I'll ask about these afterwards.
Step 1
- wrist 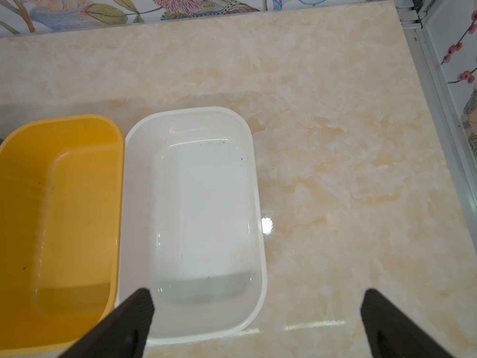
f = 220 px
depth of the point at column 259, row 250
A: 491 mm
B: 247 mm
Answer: B
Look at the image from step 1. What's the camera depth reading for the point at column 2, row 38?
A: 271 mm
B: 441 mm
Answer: B
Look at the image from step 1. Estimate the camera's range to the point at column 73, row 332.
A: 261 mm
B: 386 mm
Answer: A
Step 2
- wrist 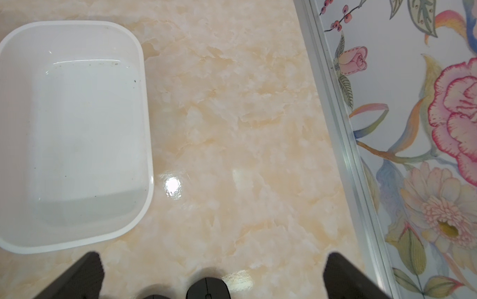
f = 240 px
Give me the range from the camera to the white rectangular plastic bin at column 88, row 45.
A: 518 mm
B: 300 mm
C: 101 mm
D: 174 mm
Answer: B
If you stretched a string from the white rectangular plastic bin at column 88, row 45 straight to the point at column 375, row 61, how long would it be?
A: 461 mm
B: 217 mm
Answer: A
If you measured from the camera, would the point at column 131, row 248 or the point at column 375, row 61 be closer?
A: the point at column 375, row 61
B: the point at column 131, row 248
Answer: B
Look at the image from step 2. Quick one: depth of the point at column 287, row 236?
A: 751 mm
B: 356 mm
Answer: B
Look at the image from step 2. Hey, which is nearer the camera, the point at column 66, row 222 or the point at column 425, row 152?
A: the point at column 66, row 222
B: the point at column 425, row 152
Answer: A
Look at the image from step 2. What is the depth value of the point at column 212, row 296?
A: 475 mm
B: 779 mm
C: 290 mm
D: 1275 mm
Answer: C
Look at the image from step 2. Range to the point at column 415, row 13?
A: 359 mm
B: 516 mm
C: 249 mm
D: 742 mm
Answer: A
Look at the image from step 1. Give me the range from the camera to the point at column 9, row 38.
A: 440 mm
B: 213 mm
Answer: A
